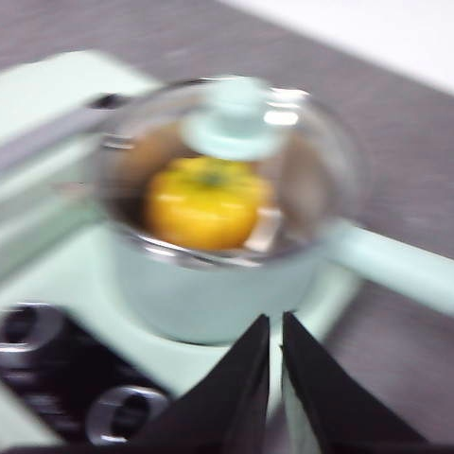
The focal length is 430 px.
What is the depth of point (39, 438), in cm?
21.9
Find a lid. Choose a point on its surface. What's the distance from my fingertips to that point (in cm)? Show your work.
Where the fingertips would meet: pixel (277, 327), depth ≈ 12.3 cm
Lid: pixel (225, 169), depth ≈ 29.0 cm
Forward = object depth − fingertip depth = 29.0 − 12.3 = 16.7 cm
Right of the fingertips ≈ -3.4 cm
Down from the fingertips ≈ -6.8 cm
Distance = √(forward² + right² + down²) = √(16.7² + (-3.4)² + (-6.8)²) = 18.3 cm
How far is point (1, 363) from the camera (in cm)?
24.0
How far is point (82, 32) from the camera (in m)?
0.625
